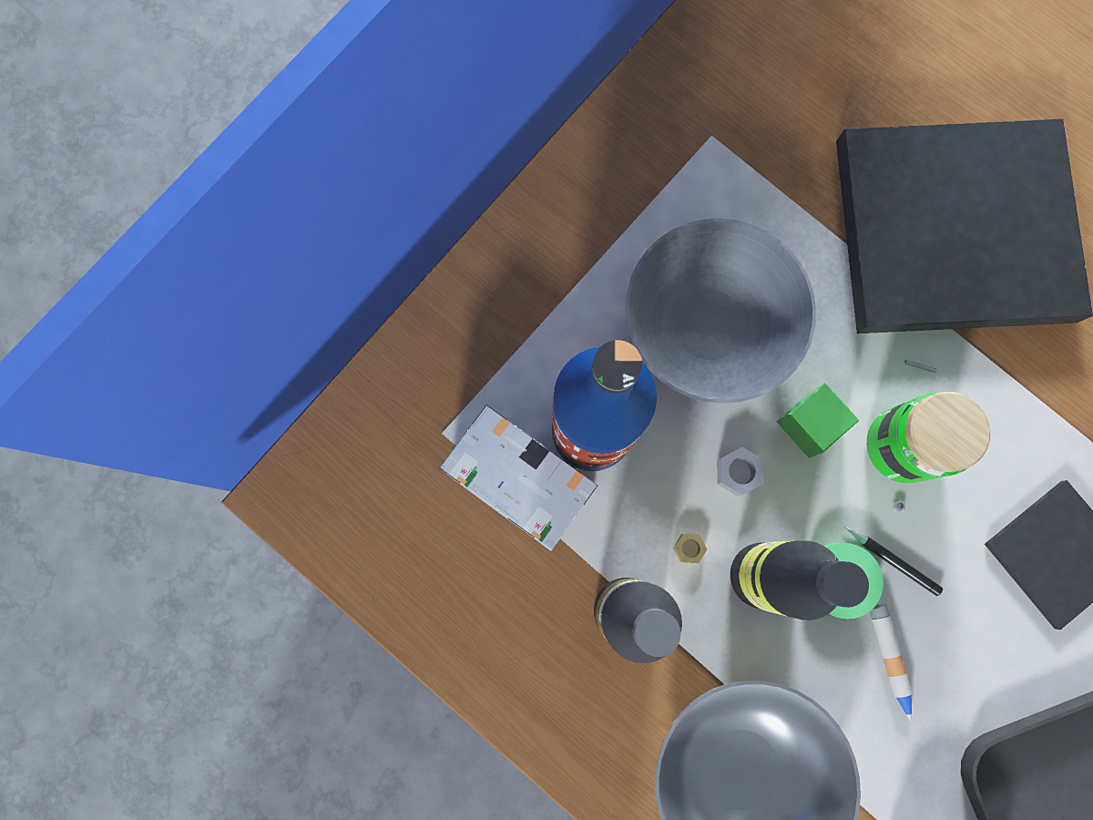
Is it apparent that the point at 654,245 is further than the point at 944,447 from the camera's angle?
Yes

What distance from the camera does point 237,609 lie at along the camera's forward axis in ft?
5.177

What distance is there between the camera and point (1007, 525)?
825mm

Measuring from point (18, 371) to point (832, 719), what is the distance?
0.651 meters

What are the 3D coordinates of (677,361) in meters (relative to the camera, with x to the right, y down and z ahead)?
(0.123, -0.046, 0.842)

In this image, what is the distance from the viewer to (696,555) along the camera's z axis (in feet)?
2.674

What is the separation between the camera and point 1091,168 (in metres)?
0.884

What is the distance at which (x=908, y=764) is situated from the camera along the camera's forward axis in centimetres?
79.3

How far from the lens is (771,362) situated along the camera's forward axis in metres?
0.826

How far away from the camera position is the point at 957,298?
832mm

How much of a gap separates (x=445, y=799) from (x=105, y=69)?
1513 millimetres

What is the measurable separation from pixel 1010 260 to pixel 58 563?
156.3 cm

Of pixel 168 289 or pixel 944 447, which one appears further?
pixel 944 447

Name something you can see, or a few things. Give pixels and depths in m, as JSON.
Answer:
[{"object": "jar", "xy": [928, 437], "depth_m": 0.736}, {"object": "tile", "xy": [1051, 553], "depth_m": 0.813}]

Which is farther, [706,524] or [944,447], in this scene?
[706,524]

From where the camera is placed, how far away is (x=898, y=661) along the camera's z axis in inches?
31.15

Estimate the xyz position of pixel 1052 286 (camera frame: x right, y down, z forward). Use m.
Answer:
(0.473, -0.115, 0.834)

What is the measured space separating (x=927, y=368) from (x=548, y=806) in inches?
41.41
